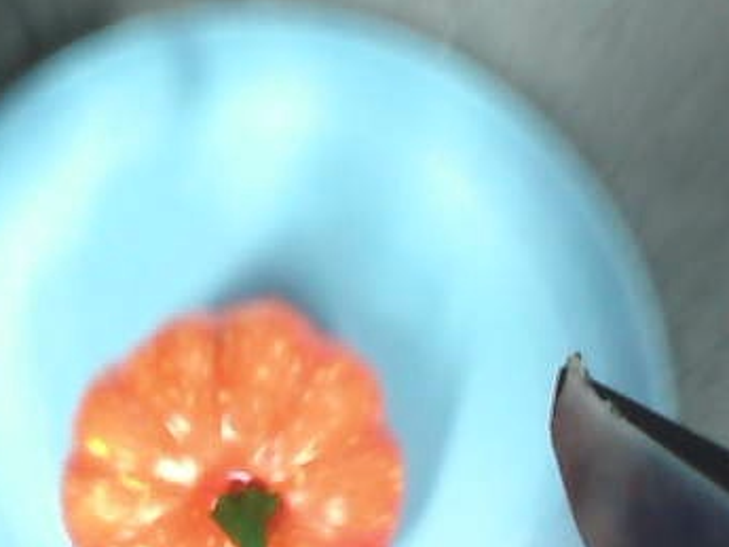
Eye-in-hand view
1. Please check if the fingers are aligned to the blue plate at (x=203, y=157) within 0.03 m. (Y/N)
Y
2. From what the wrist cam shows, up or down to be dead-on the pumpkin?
Go down to aim at the pumpkin.
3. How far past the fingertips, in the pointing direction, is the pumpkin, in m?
That'd be 0.05 m.
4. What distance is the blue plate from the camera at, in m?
Maybe 0.27 m.
